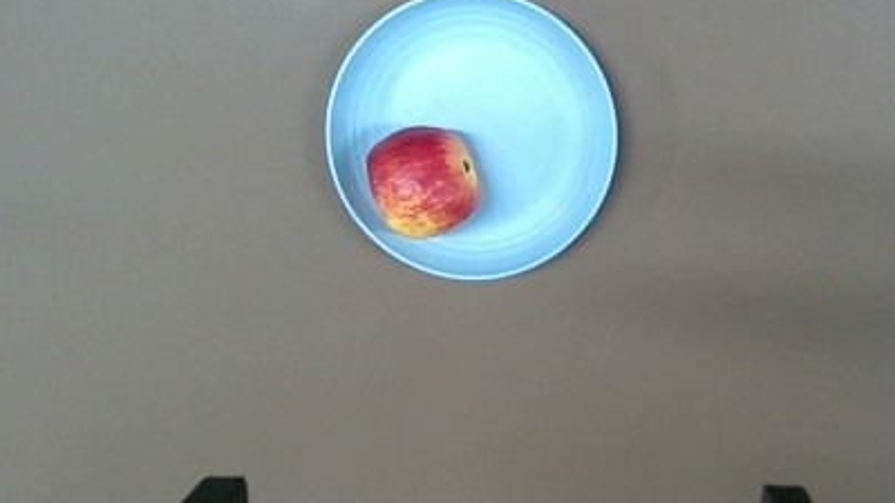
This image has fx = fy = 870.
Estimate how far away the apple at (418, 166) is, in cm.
56.7
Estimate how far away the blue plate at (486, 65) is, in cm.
59.9
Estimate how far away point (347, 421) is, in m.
0.66
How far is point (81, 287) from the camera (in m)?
0.65
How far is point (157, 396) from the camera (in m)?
0.66
